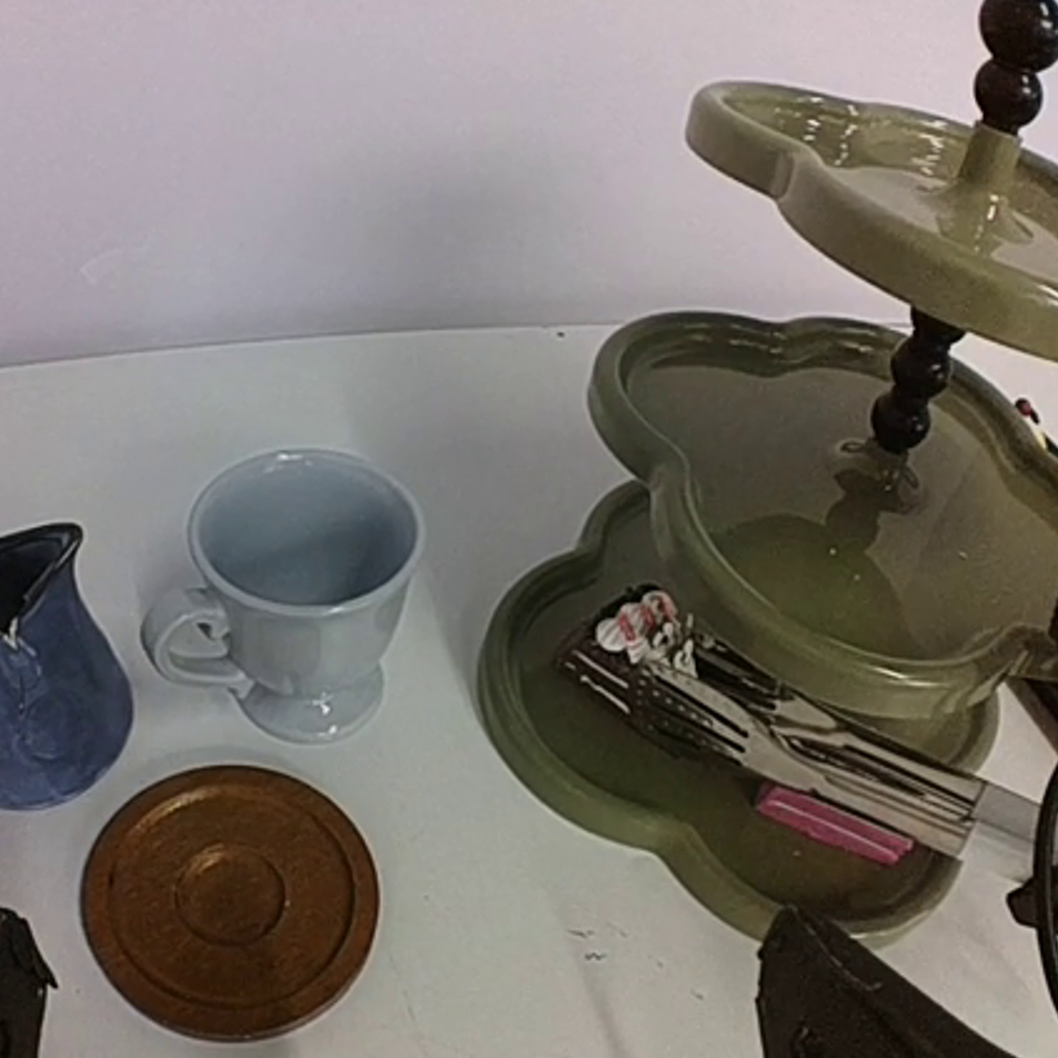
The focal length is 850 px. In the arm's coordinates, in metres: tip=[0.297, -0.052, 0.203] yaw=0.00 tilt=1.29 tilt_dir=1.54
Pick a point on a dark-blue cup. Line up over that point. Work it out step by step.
Dark-blue cup: at (6, 671)
Spot straight below the gripper: below the picture
Offset right in the picture ≈ -0.130 m
Offset up in the picture ≈ 0.140 m
Picture right, in the arm's axes = (cos(yaw), sin(yaw)) = (cos(0.00), sin(0.00)) = (1.000, 0.000)
Picture up, in the arm's axes = (-sin(yaw), cos(yaw)) = (0.000, 1.000)
Move = offset right · picture right + offset up · picture up = -0.130 · (1.000, 0.000) + 0.140 · (0.000, 1.000) = (-0.130, 0.140) m
Goal = tip + move = (0.297, -0.052) + (-0.130, 0.140) = (0.167, 0.088) m
Length of the move = √((-0.130)² + 0.140²) = 0.191 m
Lined up before moving (within 0.02 m)? 0.191 ≥ 0.02, so no
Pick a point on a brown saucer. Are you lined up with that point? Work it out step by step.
Brown saucer: at (231, 899)
Spot straight below the gripper: below the picture
Offset right in the picture ≈ -0.046 m
Offset up in the picture ≈ 0.091 m
Picture right, in the arm's axes = (cos(yaw), sin(yaw)) = (cos(0.00), sin(0.00)) = (1.000, 0.000)
Picture up, in the arm's axes = (-sin(yaw), cos(yaw)) = (0.000, 1.000)
Move = offset right · picture right + offset up · picture up = -0.046 · (1.000, 0.000) + 0.091 · (0.000, 1.000) = (-0.046, 0.091) m
Goal = tip + move = (0.297, -0.052) + (-0.046, 0.091) = (0.251, 0.039) m
Length of the move = √((-0.046)² + 0.091²) = 0.102 m
Lined up (within 0.02 m)? 0.102 ≥ 0.02, so no
